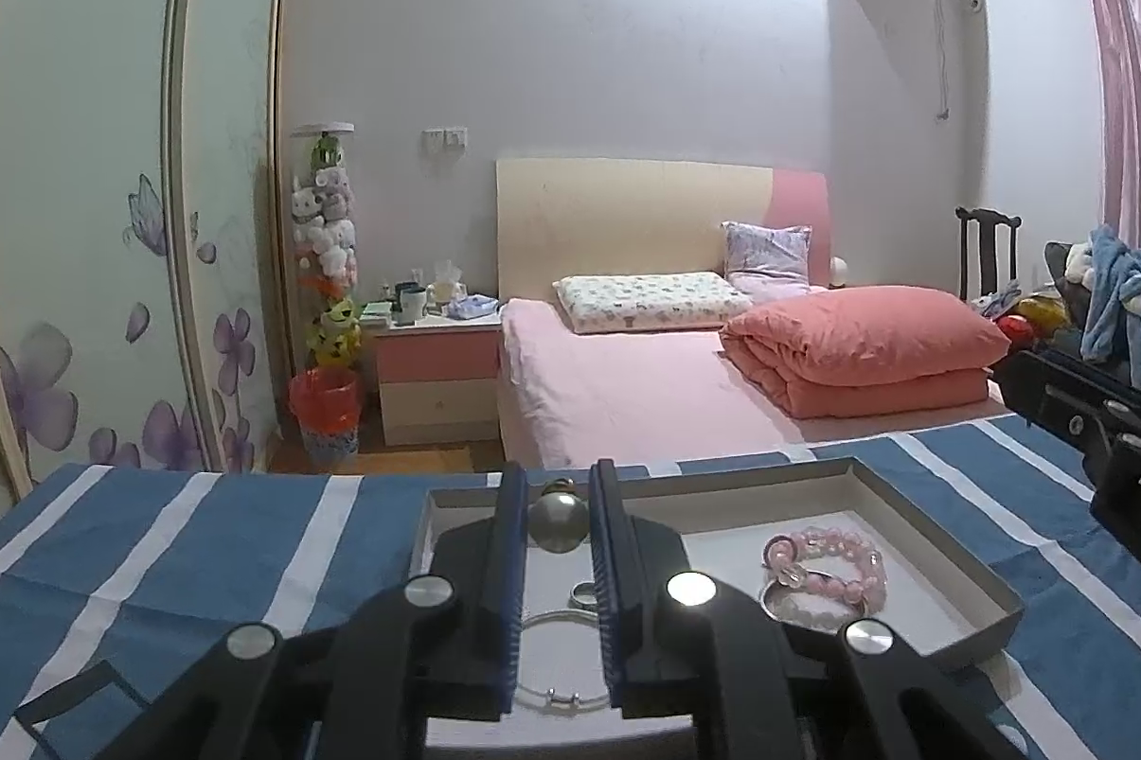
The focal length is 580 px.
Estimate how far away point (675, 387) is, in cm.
148.2
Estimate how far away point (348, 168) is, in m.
2.12
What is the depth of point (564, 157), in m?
2.25
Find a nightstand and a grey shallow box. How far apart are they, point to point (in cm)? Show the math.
Nightstand: at (436, 366), depth: about 201.1 cm
Grey shallow box: at (957, 614), depth: about 26.4 cm
Gap in the image plane: about 67.8 cm
Depth gap = 201.1 - 26.4 = 174.7 cm
Distance = sqrt(gap in the image plane^2 + depth gap^2) = sqrt(67.8^2 + 174.7^2) = 187.4 cm
